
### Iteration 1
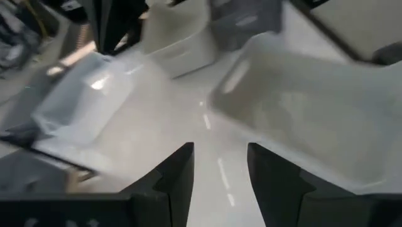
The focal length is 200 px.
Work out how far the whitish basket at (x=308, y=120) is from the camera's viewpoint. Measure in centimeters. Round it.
28cm
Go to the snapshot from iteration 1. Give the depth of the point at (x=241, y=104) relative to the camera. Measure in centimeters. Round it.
34cm

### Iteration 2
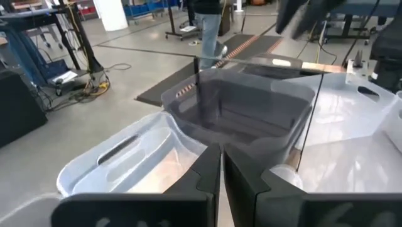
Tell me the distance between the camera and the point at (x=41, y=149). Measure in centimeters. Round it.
180cm
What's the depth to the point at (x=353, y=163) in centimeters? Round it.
35cm
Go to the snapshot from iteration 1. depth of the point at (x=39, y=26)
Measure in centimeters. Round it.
337cm

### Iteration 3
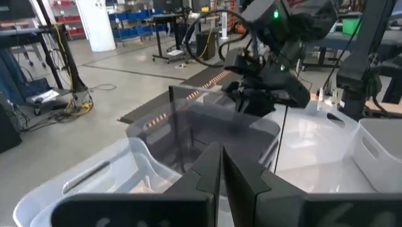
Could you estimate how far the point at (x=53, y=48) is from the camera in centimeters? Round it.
263cm
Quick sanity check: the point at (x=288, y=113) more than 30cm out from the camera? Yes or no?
Yes
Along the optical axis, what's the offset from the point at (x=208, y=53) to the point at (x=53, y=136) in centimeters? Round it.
-220cm
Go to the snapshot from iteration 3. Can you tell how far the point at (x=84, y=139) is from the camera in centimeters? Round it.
204cm
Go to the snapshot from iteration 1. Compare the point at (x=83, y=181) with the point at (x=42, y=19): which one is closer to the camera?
The point at (x=83, y=181)
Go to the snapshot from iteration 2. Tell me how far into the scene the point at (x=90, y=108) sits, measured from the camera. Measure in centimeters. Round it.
230cm
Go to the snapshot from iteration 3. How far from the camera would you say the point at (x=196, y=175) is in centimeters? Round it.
7cm
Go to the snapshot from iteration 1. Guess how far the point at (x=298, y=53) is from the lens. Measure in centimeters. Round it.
34cm
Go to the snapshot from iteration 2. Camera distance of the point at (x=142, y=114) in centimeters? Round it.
208cm
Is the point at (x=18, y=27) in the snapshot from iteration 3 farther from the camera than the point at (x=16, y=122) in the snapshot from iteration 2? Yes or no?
Yes
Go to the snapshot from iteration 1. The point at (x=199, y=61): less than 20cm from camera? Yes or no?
No
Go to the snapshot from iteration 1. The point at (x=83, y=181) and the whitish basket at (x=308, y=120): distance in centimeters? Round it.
42cm
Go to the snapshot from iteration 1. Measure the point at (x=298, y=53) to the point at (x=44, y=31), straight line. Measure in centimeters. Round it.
440cm
